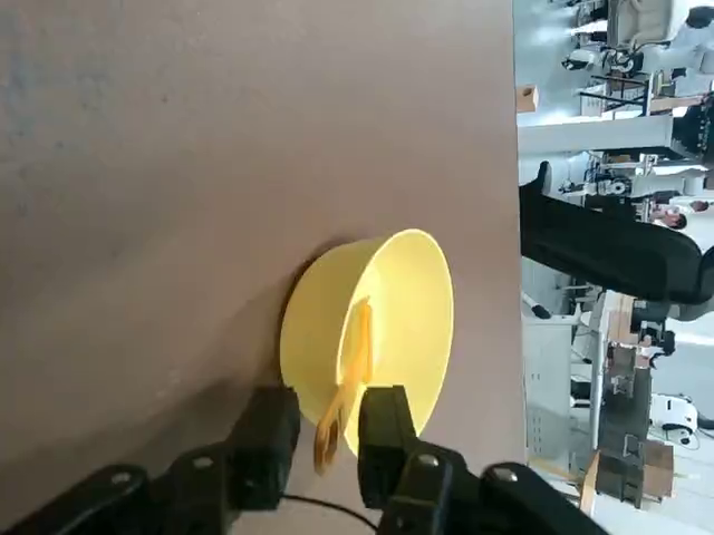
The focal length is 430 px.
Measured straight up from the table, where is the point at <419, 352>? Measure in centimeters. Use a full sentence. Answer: Measured up from the table, the point at <419, 352> is at 3.1 centimetres.
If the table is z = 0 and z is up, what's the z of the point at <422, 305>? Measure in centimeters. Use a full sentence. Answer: Measured up from the table, the point at <422, 305> is at 3.1 centimetres.
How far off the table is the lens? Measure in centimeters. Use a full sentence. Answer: The camera is 14.5 centimetres above the table.
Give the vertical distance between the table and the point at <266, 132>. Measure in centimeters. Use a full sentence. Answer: The point at <266, 132> is 0.0 centimetres above the table.
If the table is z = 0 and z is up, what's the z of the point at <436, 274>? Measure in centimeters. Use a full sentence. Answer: The point at <436, 274> is 4.1 centimetres above the table.
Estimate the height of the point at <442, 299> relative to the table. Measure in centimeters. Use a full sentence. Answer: Measured up from the table, the point at <442, 299> is at 4.2 centimetres.
